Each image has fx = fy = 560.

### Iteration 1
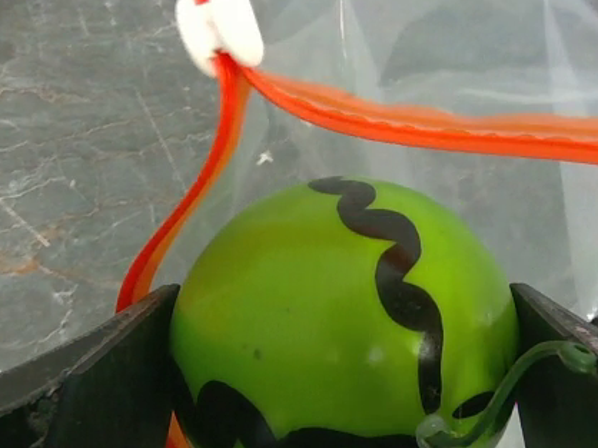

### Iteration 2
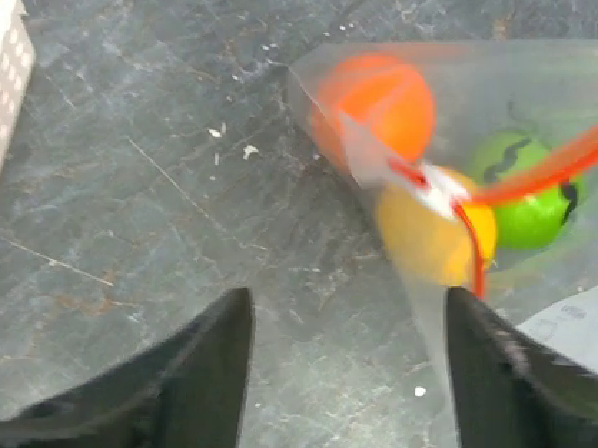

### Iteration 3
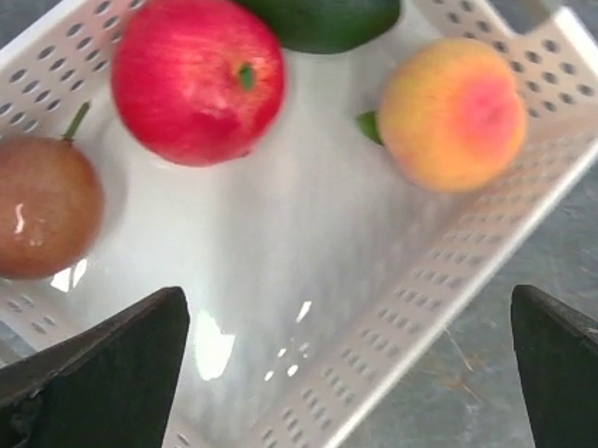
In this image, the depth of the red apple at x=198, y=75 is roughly 23.8 centimeters.
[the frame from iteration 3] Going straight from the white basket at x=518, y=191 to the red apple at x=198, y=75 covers 17.4 centimeters.
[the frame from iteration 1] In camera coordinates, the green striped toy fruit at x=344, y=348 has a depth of 9.7 centimeters.
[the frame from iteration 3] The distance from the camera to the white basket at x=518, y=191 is 29.1 centimeters.
